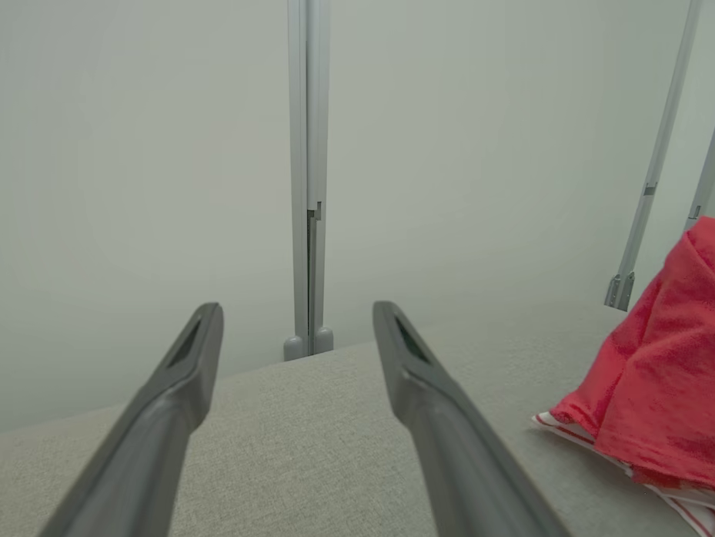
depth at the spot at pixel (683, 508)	27.0 cm
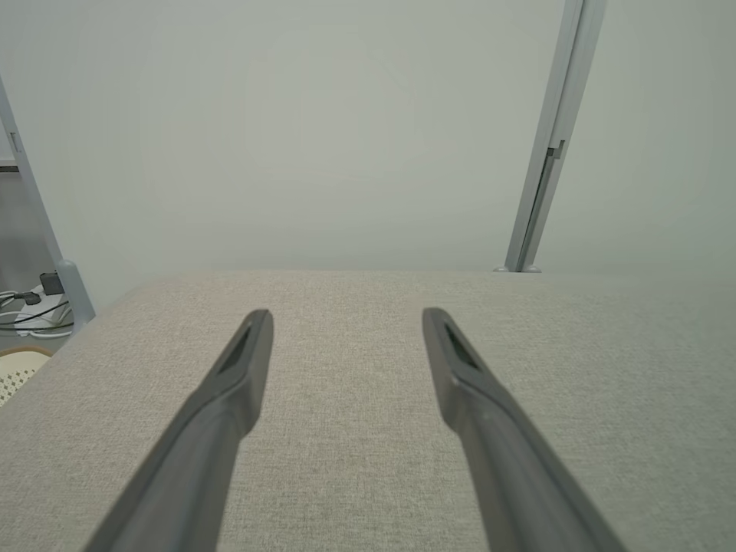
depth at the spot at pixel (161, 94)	66.0 cm
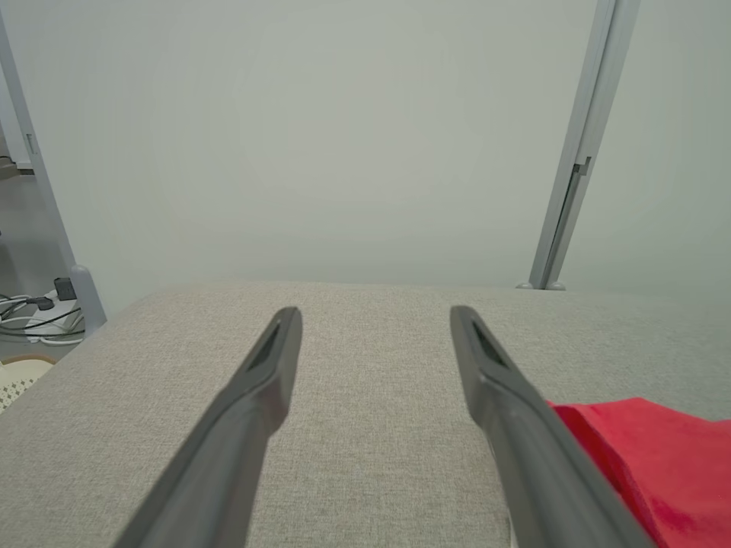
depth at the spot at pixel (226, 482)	6.0 cm
